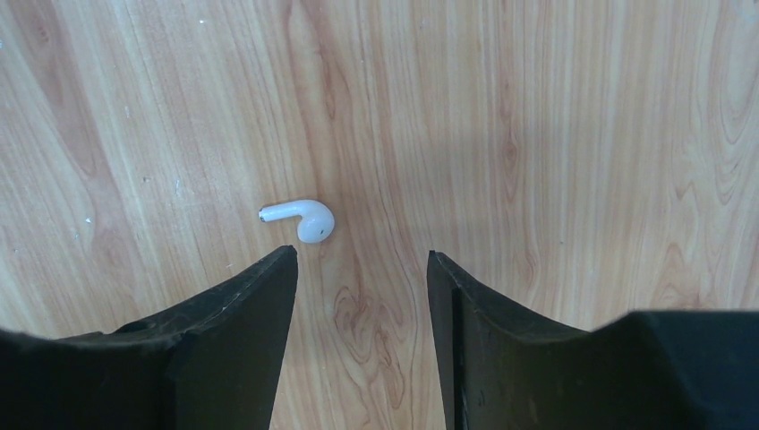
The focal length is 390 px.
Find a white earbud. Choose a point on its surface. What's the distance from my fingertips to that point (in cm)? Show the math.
Where the fingertips would meet: at (360, 259), depth ≈ 14.9 cm
White earbud: at (317, 223), depth ≈ 16.4 cm
Forward = object depth − fingertip depth = 16.4 − 14.9 = 1.5 cm
Right of the fingertips ≈ -1.9 cm
Down from the fingertips ≈ -1.3 cm
Total distance = √(forward² + right² + down²) = √(1.5² + (-1.9)² + (-1.3)²) = 2.7 cm
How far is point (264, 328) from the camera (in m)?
0.109
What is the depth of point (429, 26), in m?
0.153
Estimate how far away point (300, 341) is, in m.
0.191
